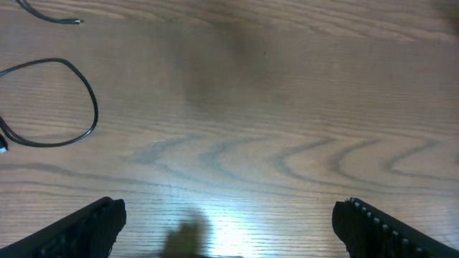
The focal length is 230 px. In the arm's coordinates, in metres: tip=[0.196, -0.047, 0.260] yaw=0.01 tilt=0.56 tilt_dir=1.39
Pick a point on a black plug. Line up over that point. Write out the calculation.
Black plug: at (3, 145)
Going straight down, the gripper lands at: (209, 166)
Error right in the picture ≈ -0.294 m
Error up in the picture ≈ 0.029 m
Picture right, in the arm's axes = (cos(yaw), sin(yaw)) = (cos(0.01), sin(0.01)) = (1.000, 0.010)
Picture up, in the arm's axes = (-sin(yaw), cos(yaw)) = (-0.010, 1.000)
Move = error right * picture right + error up * picture up = -0.294 * (1.000, 0.010) + 0.029 * (-0.010, 1.000) = (-0.294, 0.026) m
New position = tip + move = (0.196, -0.047) + (-0.294, 0.026) = (-0.098, -0.021) m
Distance to move = sqrt((-0.294)^2 + 0.026^2) = 0.295 m
Already lined up (within 0.02 m)? 0.295 >= 0.02, so no
